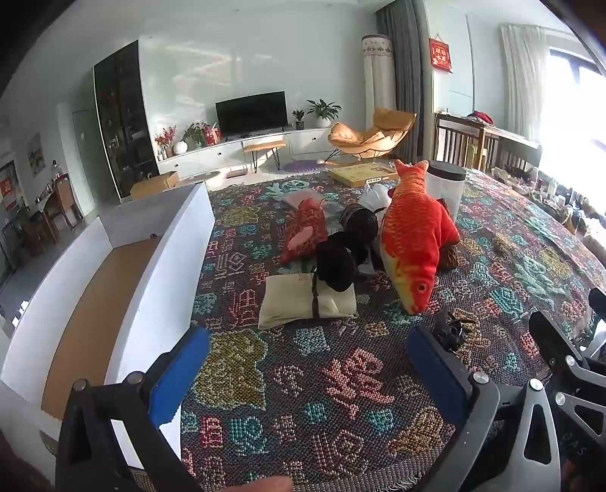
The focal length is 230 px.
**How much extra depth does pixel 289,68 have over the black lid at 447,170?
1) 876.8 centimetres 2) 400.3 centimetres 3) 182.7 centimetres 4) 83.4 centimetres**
3) 182.7 centimetres

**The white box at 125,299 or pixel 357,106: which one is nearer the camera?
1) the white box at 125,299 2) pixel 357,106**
1) the white box at 125,299

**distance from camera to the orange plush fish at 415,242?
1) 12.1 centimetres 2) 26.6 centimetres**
2) 26.6 centimetres

